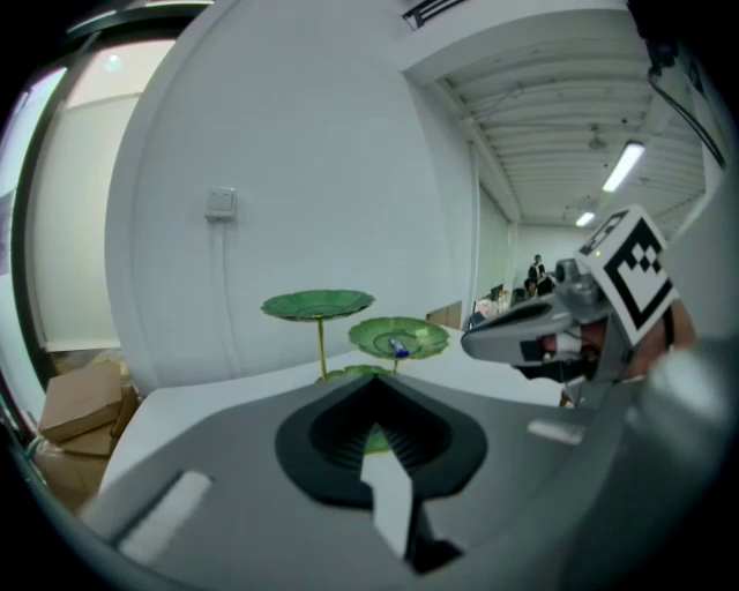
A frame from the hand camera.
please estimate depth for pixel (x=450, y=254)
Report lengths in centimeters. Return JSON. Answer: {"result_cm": 129.0}
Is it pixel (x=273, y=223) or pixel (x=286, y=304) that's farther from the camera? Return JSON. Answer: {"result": "pixel (x=273, y=223)"}
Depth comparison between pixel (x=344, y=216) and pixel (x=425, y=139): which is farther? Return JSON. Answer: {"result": "pixel (x=425, y=139)"}
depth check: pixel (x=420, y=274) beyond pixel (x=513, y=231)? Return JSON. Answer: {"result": false}
